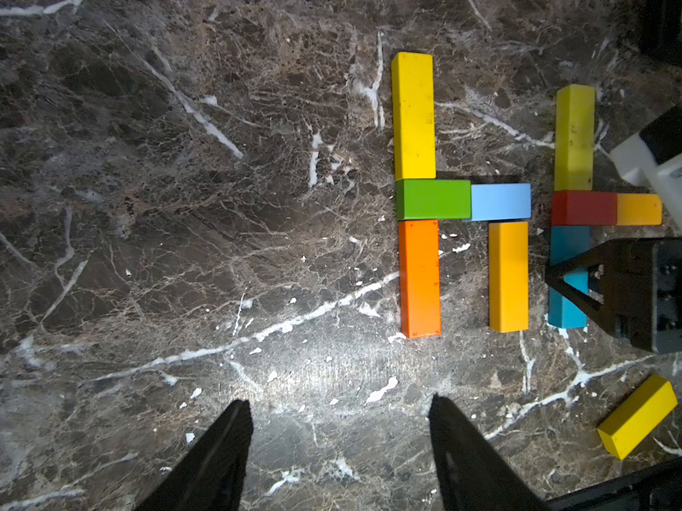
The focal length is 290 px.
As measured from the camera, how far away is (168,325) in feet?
0.662

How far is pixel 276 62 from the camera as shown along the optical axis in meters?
0.209

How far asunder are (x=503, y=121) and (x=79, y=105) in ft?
1.072

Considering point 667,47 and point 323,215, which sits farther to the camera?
point 667,47

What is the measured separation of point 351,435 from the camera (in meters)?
0.240

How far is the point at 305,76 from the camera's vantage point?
21.4cm

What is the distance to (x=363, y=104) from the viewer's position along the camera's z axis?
0.226 metres

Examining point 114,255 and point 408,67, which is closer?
point 114,255

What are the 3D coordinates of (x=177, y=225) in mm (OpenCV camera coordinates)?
(-115, -20, 200)

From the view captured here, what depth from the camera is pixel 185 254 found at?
7.95 inches

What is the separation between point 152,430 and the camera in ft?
0.668

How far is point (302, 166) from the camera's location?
0.218 metres

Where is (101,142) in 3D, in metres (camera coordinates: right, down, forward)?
(-0.159, -0.070, 0.185)

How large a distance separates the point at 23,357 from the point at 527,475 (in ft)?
1.392

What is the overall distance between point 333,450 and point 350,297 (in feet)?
0.386

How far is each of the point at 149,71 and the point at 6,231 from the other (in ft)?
0.431

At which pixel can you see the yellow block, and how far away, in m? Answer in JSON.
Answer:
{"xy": [415, 115], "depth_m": 0.223}

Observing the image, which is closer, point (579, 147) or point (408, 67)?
point (408, 67)
